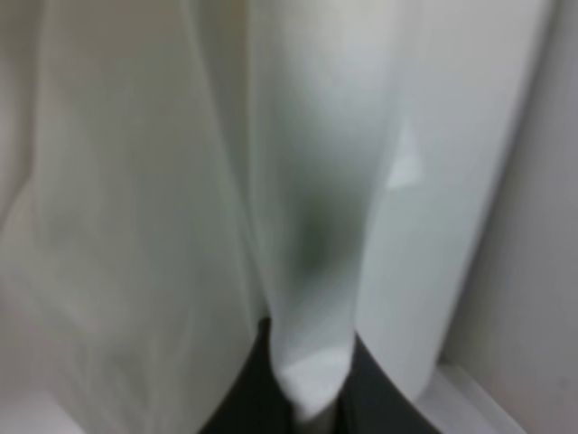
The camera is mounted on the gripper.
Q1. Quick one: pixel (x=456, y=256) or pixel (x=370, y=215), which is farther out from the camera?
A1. Pixel (x=456, y=256) is further away.

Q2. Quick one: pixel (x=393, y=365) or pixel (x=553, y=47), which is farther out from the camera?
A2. Pixel (x=393, y=365) is further away.

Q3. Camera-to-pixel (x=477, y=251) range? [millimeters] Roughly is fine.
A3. 463 mm or so.

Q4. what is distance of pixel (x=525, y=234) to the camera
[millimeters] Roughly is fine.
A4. 417 mm, roughly.

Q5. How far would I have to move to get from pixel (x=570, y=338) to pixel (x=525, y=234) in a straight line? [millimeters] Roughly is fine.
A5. Looks like 83 mm.

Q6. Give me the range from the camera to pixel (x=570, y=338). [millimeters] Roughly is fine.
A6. 408 mm or so.

